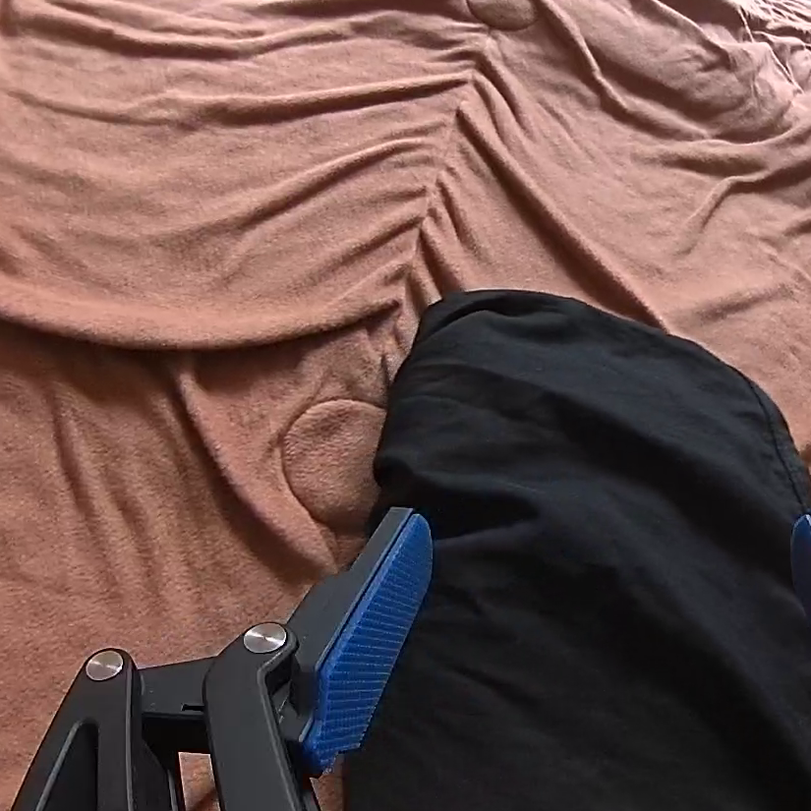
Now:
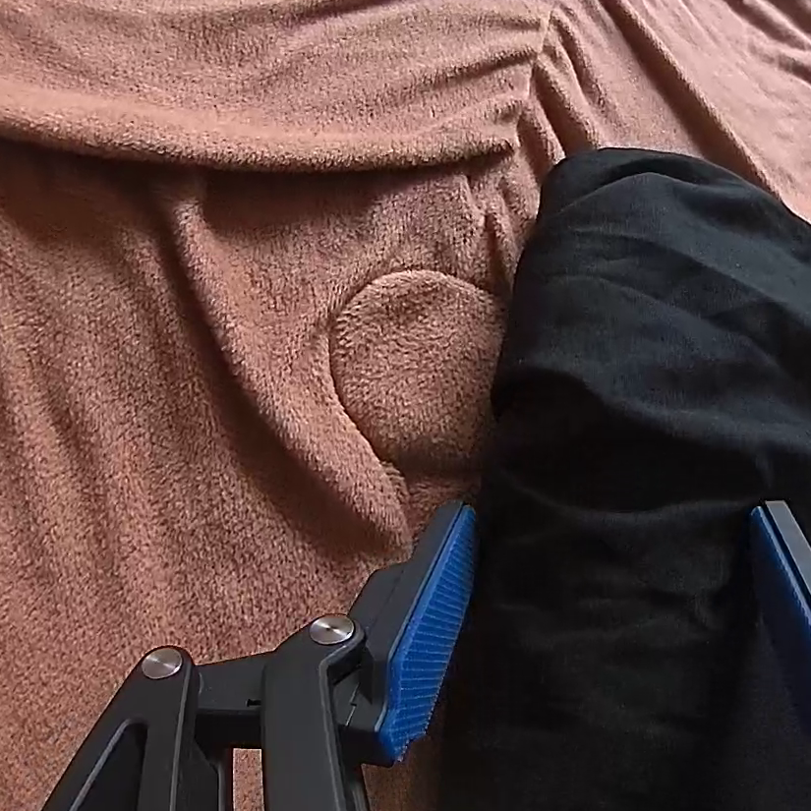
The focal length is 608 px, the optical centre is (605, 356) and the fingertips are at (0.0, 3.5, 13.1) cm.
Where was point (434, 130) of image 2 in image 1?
[339, 301]
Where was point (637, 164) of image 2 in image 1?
[470, 306]
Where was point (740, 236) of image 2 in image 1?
[553, 348]
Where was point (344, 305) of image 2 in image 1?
[288, 428]
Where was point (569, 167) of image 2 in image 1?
[430, 315]
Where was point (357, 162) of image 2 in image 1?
[286, 335]
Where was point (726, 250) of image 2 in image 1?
[533, 360]
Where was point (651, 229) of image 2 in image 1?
[466, 356]
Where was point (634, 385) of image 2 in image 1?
[434, 462]
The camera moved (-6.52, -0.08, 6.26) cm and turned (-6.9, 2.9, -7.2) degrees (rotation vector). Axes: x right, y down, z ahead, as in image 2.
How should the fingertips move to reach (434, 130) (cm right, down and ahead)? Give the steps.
Match in image 1: (339, 301)
Lens distortion: too large to triangulate
Estimated depth ~ 15.0 cm
Right of the camera ~ -4.6 cm
Down from the camera ~ -6.0 cm
Offset = (right, down, depth) - fingertips = (-4.6, -6.0, 15.0) - (0.0, 3.5, 13.1) = (-4.6, -9.5, 1.9) cm
Is that point where the fingertips would close? no
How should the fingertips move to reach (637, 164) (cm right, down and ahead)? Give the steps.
Match in image 1: (470, 306)
Lens distortion: small
Without the rotation = (470, 306) rotated by (6.9, -2.9, 7.2) degrees = (447, 211)
Parallax in x = 447 - 637 = -190 px
Pixels from centre = 447 - 605 = -158 px
Depth = (focal length * move right - pixels from centre * move ahead) / parallax = (608 * (-6.52) - (-158) * 6.26) / (-190) = (-3964.16 - (-989.08)) / (-190) = -2975.08 / (-190) = 15.7 cm
Right of the camera ~ 0.8 cm
Down from the camera ~ -5.1 cm
Offset = (right, down, depth) - fingertips = (0.8, -5.1, 15.7) - (0.0, 3.5, 13.1) = (0.8, -8.6, 2.6) cm
Is that point where the fingertips would close? no
